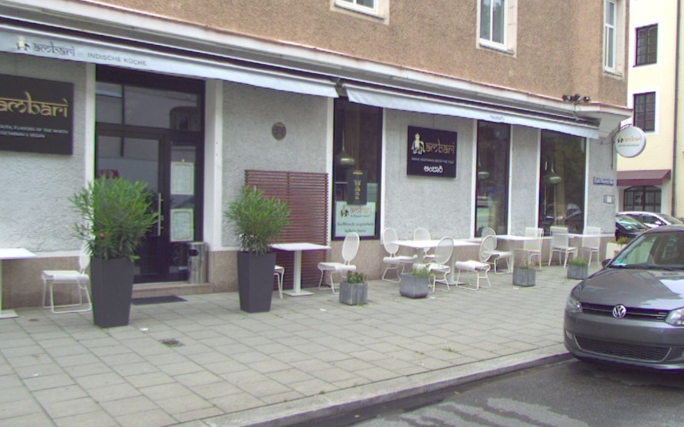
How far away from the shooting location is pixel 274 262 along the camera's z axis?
8.32m

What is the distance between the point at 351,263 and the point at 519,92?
567 cm

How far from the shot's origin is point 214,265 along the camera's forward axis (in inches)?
379

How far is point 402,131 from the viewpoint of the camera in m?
12.0

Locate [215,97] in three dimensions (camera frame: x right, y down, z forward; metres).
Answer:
(-1.91, -1.70, 9.60)

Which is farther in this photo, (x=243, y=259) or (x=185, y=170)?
(x=185, y=170)

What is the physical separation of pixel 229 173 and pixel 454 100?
4949mm

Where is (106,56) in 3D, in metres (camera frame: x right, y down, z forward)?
(-3.06, -1.96, 8.26)

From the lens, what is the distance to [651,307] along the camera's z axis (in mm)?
5618

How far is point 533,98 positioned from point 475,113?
2312mm

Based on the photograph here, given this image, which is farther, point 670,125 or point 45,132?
point 670,125

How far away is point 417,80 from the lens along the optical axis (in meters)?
12.0

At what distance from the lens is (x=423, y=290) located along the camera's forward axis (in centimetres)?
984

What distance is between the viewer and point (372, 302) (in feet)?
29.8

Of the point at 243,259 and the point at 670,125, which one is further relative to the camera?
the point at 670,125

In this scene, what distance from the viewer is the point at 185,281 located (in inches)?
374

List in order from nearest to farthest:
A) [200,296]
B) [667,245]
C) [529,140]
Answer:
1. [667,245]
2. [200,296]
3. [529,140]

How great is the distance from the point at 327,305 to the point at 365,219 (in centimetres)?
305

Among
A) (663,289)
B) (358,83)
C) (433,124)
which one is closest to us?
(663,289)

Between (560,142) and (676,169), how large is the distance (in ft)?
53.3

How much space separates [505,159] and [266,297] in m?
7.81

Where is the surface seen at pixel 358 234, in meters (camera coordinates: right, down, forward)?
(0.30, 0.37, 11.44)

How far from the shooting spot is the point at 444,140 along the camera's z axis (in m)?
12.6
